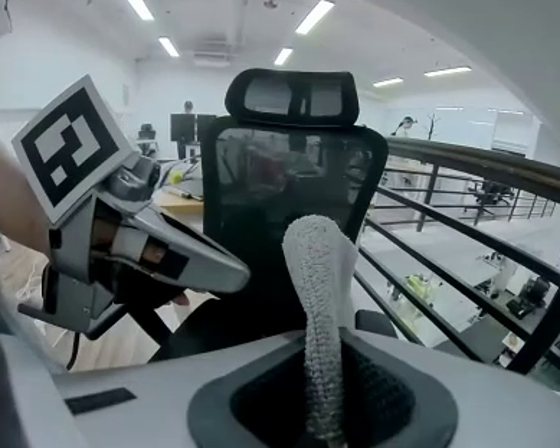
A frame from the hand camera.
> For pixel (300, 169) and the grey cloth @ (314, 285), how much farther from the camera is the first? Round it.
18 inches
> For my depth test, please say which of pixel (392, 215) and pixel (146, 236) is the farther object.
pixel (392, 215)
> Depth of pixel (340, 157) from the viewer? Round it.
21 inches
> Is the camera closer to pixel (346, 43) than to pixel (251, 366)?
no
